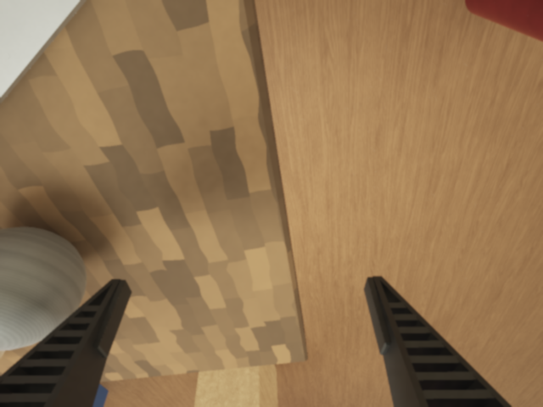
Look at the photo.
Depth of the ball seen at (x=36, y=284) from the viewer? 4.1 inches
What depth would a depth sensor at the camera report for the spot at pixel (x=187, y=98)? 3.8 inches
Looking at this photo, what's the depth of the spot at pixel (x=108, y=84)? 3.7 inches
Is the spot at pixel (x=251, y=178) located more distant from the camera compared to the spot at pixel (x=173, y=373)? no
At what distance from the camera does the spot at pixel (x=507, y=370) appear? 71.4 inches
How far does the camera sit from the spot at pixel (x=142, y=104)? 3.8 inches
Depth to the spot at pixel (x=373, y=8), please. 24.7 inches
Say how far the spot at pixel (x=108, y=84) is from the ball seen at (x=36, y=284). 2.7 inches
